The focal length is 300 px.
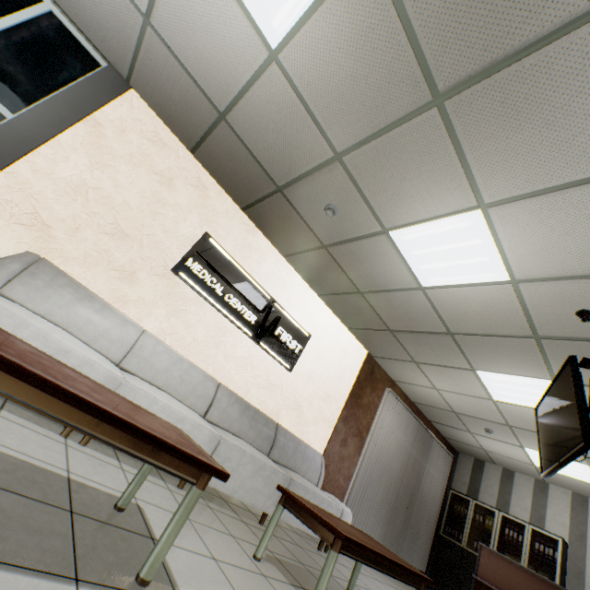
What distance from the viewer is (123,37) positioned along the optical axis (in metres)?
3.11

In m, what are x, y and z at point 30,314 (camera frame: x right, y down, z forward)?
(-2.17, 0.16, 2.43)

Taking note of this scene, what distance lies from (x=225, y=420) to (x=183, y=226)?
104 inches

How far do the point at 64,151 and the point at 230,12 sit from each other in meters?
2.25

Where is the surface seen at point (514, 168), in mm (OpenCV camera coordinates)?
(1696, -978, 2275)

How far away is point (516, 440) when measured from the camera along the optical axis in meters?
6.01

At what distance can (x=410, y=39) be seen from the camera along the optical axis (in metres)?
2.00

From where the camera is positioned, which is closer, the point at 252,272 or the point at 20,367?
the point at 20,367

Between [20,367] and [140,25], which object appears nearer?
[20,367]

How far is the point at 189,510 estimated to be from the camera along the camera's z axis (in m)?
1.45

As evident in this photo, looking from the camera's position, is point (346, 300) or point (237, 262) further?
point (346, 300)

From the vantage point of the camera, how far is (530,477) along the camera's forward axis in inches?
285

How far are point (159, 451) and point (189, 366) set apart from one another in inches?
95.9

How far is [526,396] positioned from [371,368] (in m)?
2.61

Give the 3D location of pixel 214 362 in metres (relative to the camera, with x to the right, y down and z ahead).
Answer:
(-1.13, 0.95, 4.12)

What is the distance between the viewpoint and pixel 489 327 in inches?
150

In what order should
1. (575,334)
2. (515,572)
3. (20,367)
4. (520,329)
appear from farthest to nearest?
(515,572) > (520,329) > (575,334) > (20,367)

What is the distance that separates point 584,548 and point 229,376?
26.7ft

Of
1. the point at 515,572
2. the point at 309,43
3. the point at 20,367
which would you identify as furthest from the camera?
the point at 515,572

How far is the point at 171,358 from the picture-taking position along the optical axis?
3.57 m

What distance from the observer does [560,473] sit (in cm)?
620

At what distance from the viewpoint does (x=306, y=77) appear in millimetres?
2516

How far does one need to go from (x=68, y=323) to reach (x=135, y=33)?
3.00 meters
